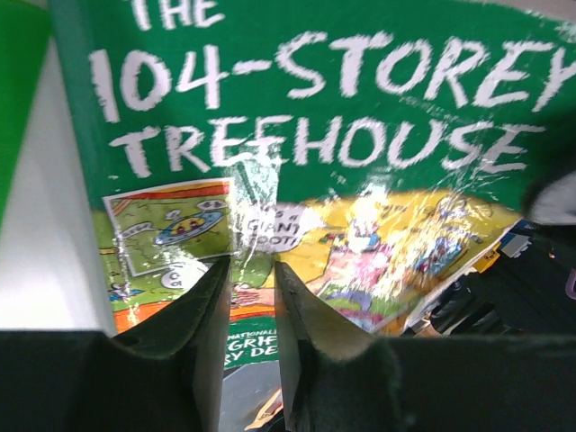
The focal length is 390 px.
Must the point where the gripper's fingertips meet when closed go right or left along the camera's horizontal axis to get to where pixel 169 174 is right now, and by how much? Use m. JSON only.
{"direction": "left", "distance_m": 0.018}

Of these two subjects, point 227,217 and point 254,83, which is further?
point 227,217

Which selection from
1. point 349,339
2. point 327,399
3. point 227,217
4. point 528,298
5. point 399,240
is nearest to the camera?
point 327,399

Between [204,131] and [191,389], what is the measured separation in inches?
2.43

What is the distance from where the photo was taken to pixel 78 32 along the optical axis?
8.1cm

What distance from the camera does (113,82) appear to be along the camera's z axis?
85mm

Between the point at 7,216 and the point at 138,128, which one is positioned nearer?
the point at 138,128

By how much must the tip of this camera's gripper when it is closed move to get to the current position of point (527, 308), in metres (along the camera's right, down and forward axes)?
(0.438, 0.143, 0.566)

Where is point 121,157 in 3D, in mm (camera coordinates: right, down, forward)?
(-44, -15, 98)

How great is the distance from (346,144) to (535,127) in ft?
0.178

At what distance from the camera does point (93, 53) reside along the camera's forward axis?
81mm

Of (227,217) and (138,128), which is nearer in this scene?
(138,128)

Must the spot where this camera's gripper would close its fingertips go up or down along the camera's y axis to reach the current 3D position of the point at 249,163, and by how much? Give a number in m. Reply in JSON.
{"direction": "up", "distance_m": 0.035}

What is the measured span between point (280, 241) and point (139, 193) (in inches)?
2.02

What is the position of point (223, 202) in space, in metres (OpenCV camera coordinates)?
(-0.020, -0.004, 0.117)

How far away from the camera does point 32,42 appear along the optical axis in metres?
0.090

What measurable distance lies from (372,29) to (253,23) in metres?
0.026

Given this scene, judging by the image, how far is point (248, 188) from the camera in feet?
0.379

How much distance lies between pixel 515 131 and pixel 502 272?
72.9 centimetres

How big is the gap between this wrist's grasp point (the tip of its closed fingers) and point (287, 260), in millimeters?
15

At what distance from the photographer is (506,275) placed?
0.746m

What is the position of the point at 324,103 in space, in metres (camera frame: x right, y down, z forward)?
(0.009, -0.028, 0.099)

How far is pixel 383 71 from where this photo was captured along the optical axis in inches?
3.73

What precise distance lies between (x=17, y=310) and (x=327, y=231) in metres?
0.133

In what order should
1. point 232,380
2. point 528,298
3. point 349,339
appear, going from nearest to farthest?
point 349,339
point 232,380
point 528,298

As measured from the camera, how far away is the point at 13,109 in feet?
0.318

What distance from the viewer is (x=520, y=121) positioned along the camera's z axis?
0.113 meters
